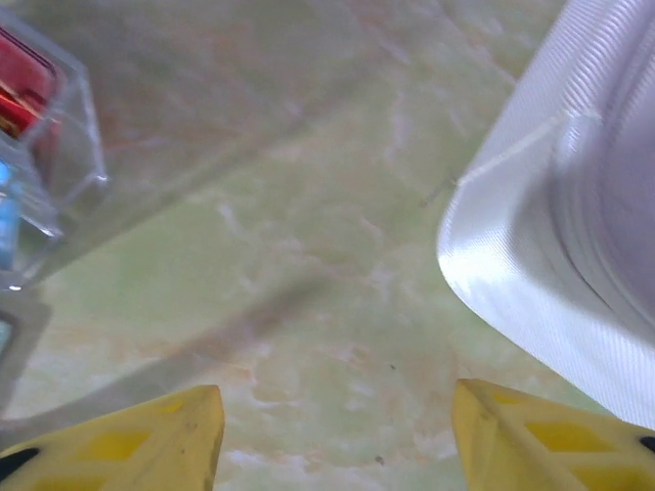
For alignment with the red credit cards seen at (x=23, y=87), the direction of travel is left.
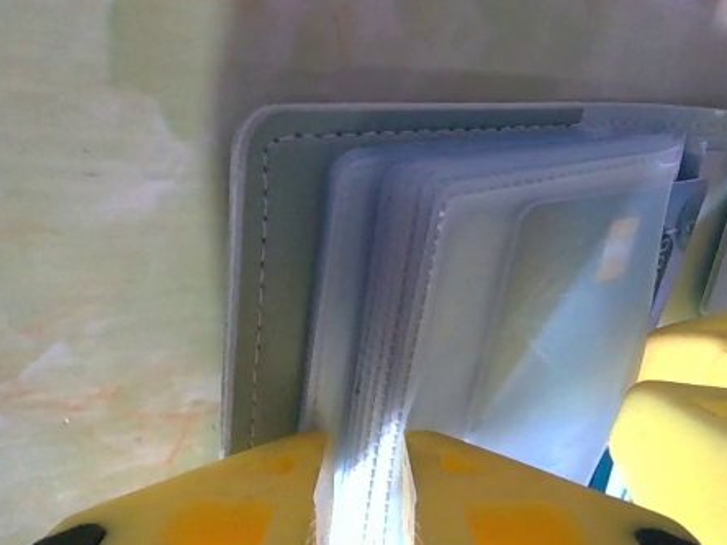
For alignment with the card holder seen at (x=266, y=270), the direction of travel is left.
